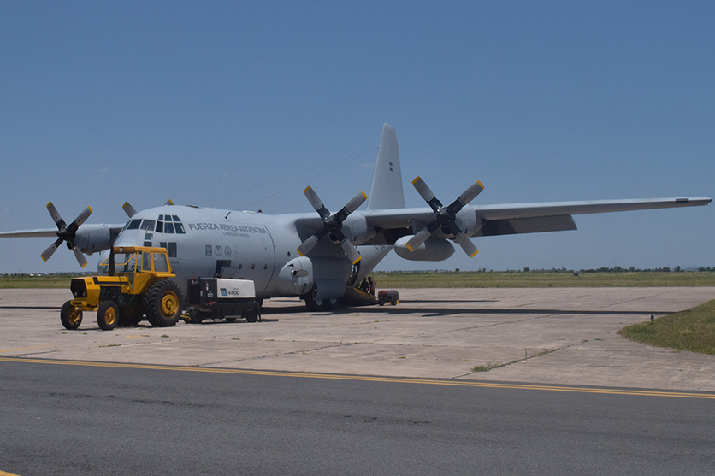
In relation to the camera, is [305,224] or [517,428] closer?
[517,428]

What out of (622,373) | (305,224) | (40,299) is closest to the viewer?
(622,373)

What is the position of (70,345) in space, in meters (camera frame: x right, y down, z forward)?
(-6.92, 2.60, 15.86)

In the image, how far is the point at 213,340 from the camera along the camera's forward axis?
56.6 feet

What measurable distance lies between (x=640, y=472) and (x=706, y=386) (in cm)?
512

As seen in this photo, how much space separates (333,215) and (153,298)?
11.7 meters

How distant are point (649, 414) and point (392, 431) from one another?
3.18m

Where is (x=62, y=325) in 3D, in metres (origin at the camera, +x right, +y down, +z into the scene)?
(-10.44, 3.08, 23.23)

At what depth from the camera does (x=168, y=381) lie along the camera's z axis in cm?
1045

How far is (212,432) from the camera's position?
7022 millimetres

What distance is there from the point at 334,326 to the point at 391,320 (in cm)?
327

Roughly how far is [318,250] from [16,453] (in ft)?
88.5

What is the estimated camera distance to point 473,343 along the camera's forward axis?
54.3 feet

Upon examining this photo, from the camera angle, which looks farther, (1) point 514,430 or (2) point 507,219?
(2) point 507,219

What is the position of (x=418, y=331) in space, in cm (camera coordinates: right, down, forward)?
(187, 286, 2018)

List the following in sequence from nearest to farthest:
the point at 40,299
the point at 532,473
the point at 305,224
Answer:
the point at 532,473
the point at 305,224
the point at 40,299

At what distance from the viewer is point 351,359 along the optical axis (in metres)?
13.4

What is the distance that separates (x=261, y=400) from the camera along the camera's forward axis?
8875 mm

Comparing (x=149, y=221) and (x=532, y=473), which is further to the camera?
(x=149, y=221)

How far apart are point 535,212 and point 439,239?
488 cm

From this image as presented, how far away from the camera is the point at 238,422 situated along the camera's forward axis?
7.52 metres

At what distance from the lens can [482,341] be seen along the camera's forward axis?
1692cm

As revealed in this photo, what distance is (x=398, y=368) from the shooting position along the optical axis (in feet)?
39.8
